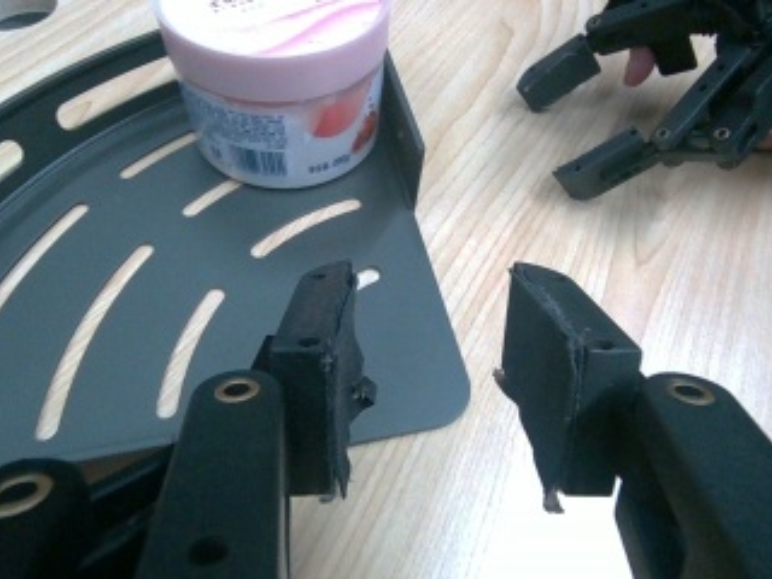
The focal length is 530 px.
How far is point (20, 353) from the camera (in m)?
0.196
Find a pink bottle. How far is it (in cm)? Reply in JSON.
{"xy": [278, 59], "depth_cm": 18.9}
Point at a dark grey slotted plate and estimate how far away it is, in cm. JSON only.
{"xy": [66, 177], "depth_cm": 24.2}
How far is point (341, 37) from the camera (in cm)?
19.7
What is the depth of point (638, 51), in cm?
26.5
